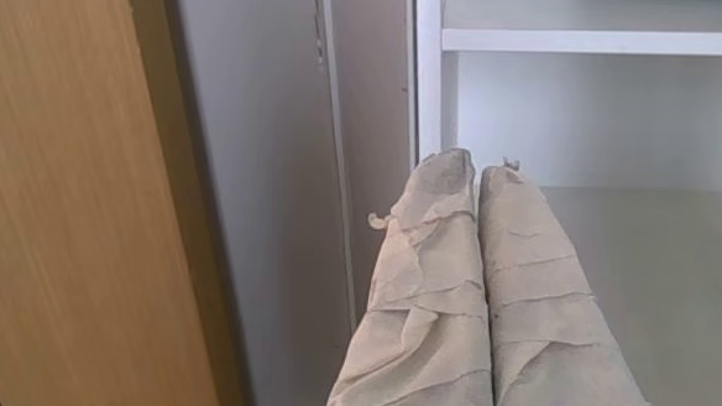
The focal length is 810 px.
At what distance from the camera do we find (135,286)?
1.512ft

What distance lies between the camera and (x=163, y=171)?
1.370 ft

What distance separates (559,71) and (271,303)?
23.71 inches

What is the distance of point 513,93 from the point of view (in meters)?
1.099

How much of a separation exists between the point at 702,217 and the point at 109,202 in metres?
0.900

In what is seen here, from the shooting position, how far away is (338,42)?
507mm

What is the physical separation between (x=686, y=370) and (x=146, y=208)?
710mm

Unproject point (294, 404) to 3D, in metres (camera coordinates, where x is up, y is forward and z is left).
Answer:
(-0.173, 0.690, 0.056)

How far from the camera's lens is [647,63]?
3.424 ft

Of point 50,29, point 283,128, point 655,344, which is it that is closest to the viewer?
point 50,29

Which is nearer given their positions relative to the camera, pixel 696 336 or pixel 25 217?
pixel 25 217

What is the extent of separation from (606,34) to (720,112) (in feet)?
1.816

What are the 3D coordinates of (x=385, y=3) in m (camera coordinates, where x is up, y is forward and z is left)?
(0.122, 0.491, -0.015)

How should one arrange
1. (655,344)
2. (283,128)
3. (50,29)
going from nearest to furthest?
(50,29) → (283,128) → (655,344)

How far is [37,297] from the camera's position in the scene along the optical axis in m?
0.472

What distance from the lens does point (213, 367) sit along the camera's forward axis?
1.645 ft

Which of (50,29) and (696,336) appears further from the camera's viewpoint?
(696,336)

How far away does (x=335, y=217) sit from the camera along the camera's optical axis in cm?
57.8

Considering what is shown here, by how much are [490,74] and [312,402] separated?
570 mm

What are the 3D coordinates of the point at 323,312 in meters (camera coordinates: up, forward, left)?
(-0.086, 0.629, 0.029)

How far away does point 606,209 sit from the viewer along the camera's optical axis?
1.118 m

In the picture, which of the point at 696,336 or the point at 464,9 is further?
the point at 696,336

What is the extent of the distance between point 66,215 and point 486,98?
76.9 cm
